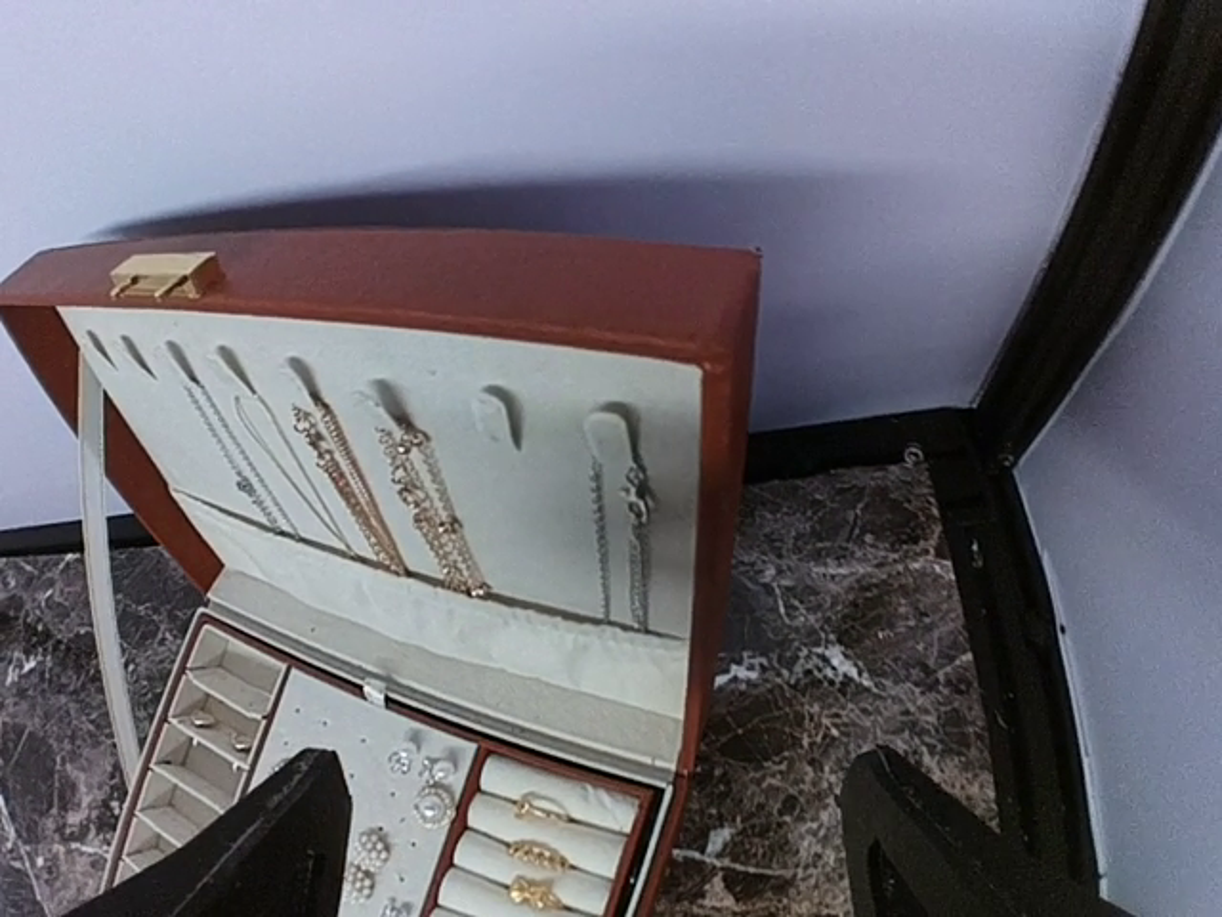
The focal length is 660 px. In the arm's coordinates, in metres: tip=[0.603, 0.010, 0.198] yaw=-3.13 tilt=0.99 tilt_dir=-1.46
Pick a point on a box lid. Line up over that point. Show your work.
Box lid: at (218, 344)
Where the gripper would land: (652, 802)
Offset right in the image: about -0.093 m
Offset up in the image: about 0.095 m
Image right, in the arm's axes = (cos(yaw), sin(yaw)) = (cos(-3.13), sin(-3.13)) = (-1.000, -0.012)
Image up, in the arm's axes = (-sin(yaw), cos(yaw)) = (0.012, -1.000)
Move = offset right * image right + offset up * image up = -0.093 * (-1.000, -0.012) + 0.095 * (0.012, -1.000) = (0.094, -0.094) m
Goal = tip + move = (0.603, 0.010) + (0.094, -0.094) = (0.697, -0.084) m
Distance to move = sqrt(0.094^2 + (-0.094)^2) = 0.133 m
Lined up to begin with (within 0.02 m)? 0.133 >= 0.02, so no
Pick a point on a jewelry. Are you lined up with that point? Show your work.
Jewelry: at (426, 495)
Where the gripper would land: (652, 802)
Offset right in the image: about -0.047 m
Offset up in the image: about 0.072 m
Image right, in the arm's axes = (cos(yaw), sin(yaw)) = (cos(-3.13), sin(-3.13)) = (-1.000, -0.012)
Image up, in the arm's axes = (-sin(yaw), cos(yaw)) = (0.012, -1.000)
Move = offset right * image right + offset up * image up = -0.047 * (-1.000, -0.012) + 0.072 * (0.012, -1.000) = (0.048, -0.071) m
Goal = tip + move = (0.603, 0.010) + (0.048, -0.071) = (0.651, -0.061) m
Distance to move = sqrt(0.048^2 + (-0.071)^2) = 0.086 m
Lined up (within 0.02 m)? 0.086 >= 0.02, so no
